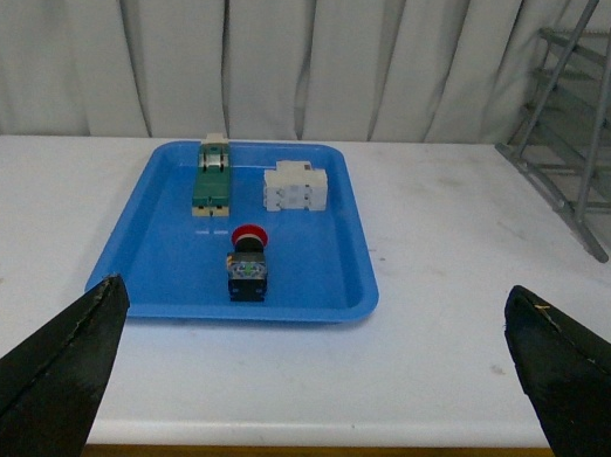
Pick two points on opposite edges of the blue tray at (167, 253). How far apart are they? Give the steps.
Actual size ≈ 26.4 cm
Edge pixels: (115, 227), (363, 234)
Size in pixels = √((363 - 115)² + (234 - 227)²) = 248 px
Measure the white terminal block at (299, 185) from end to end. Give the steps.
Actual size ≈ 7.6 cm
Edge pixels: (263, 185), (327, 185)
Size in pixels = 327 - 263 = 64 px
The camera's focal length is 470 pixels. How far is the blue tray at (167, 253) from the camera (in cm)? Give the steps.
Depth = focal length × actual size / size in pixels = 470 × 26.4 / 248 = 50.0 cm
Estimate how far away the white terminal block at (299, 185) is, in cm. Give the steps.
Depth = focal length × actual size / size in pixels = 470 × 7.6 / 64 = 55.8 cm
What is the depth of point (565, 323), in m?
0.084
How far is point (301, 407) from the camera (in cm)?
36.1
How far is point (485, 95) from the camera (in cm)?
68.7
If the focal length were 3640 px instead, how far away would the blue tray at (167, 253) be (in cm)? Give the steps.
Depth = focal length × actual size / size in pixels = 3640 × 26.4 / 248 = 387.5 cm
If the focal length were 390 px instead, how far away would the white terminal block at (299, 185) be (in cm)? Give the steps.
Depth = focal length × actual size / size in pixels = 390 × 7.6 / 64 = 46.3 cm
